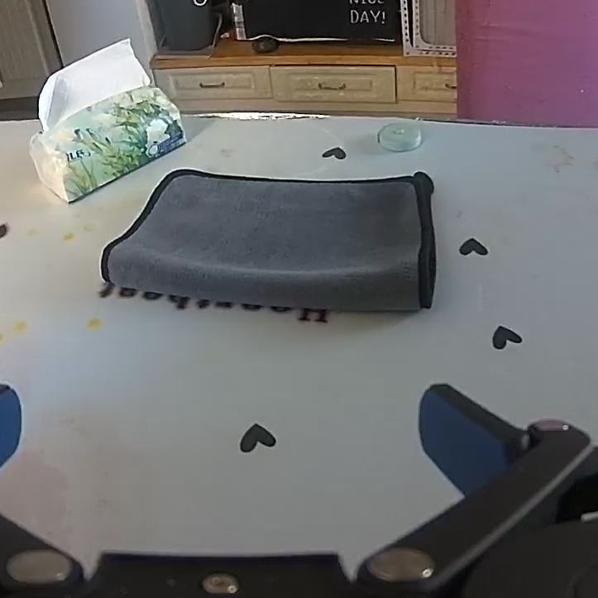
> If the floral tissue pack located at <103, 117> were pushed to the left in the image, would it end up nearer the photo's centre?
no
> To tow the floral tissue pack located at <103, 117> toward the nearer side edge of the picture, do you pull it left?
yes
